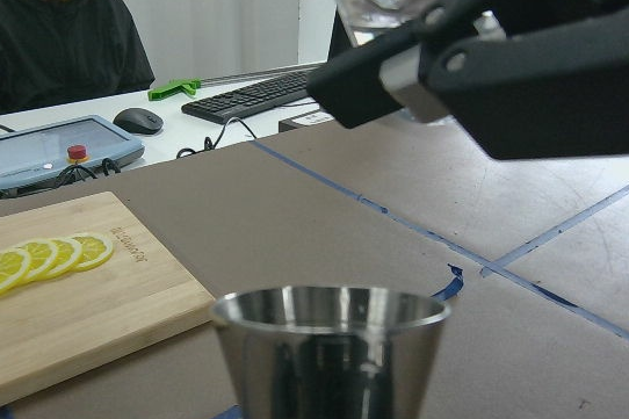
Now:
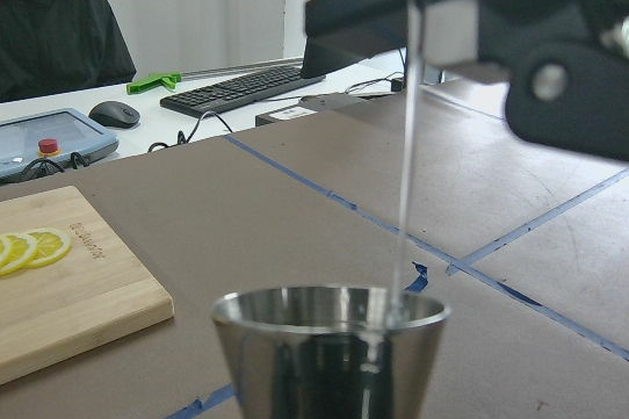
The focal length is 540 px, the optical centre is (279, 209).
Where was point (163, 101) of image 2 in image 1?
[184, 107]
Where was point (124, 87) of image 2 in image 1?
[146, 94]
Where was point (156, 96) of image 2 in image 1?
[177, 103]
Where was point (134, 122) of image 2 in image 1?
[157, 128]
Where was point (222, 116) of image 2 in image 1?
[245, 122]
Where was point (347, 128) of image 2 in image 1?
[372, 132]
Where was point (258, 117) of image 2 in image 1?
[281, 123]
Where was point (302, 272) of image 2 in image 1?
[338, 274]
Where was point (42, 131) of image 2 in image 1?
[70, 138]
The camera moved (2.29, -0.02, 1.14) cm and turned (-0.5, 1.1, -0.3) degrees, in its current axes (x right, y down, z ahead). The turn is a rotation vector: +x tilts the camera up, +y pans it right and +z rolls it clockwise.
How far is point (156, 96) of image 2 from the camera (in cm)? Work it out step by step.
Same point in image 1: (177, 103)
Lens distortion: small
Corrected for the turn = (177, 103) rotated by (0.5, -1.1, 0.3) degrees = (167, 97)
Parallax in x = 167 - 156 = 11 px
Pixels from centre = 167 - 279 = -112 px
Depth = (focal length * move right - pixels from centre * move ahead) / parallax = (540 * 2.29 - (-112) * 1.14) / 11 = (1236.6 - (-127.68)) / 11 = 1364.28 / 11 = 124.0 cm
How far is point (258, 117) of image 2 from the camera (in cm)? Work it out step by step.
Same point in image 1: (281, 123)
Lens distortion: small
Corrected for the turn = (281, 123) rotated by (0.5, -1.1, 0.3) degrees = (271, 118)
Parallax in x = 271 - 258 = 13 px
Pixels from centre = 271 - 279 = -8 px
Depth = (focal length * move right - pixels from centre * move ahead) / parallax = (540 * 2.29 - (-8) * 1.14) / 13 = (1236.6 - (-9.12)) / 13 = 1245.72 / 13 = 95.8 cm
